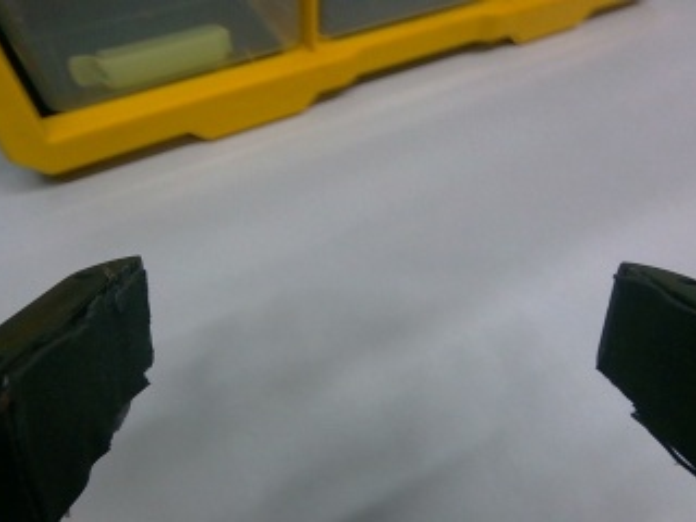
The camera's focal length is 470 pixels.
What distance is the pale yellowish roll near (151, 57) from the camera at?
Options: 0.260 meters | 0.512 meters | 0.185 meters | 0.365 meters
0.185 meters
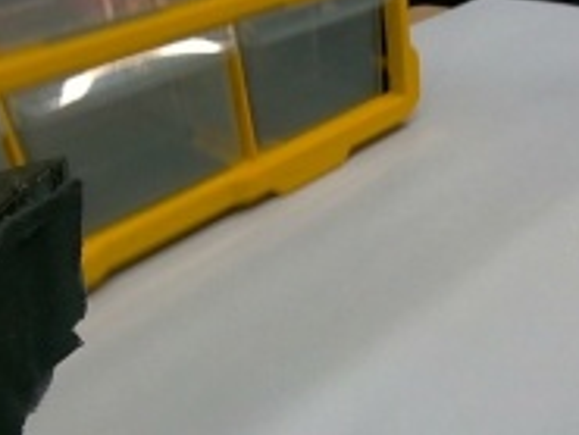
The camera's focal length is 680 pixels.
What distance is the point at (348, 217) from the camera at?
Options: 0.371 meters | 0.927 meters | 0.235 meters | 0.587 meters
0.371 meters
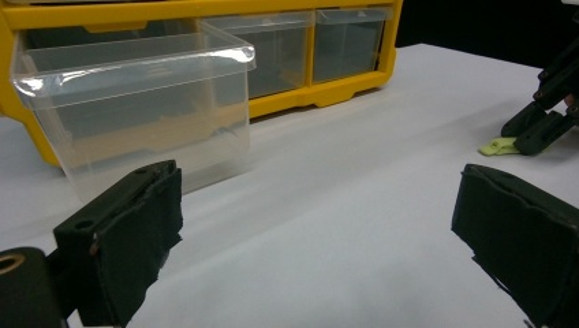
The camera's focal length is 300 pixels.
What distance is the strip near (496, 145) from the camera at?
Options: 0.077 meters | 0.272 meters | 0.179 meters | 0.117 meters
0.272 meters
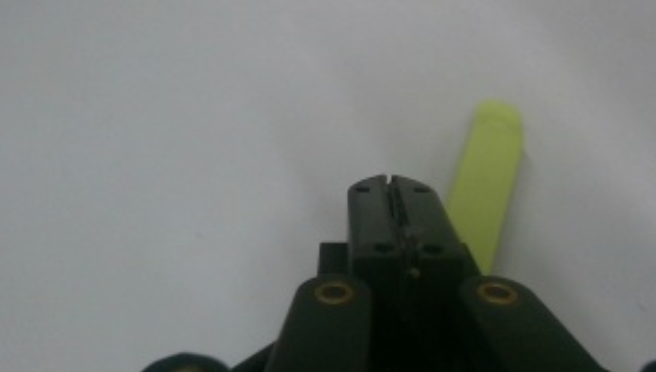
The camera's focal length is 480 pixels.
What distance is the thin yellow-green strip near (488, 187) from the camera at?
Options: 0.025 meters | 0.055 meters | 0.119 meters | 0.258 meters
0.119 meters
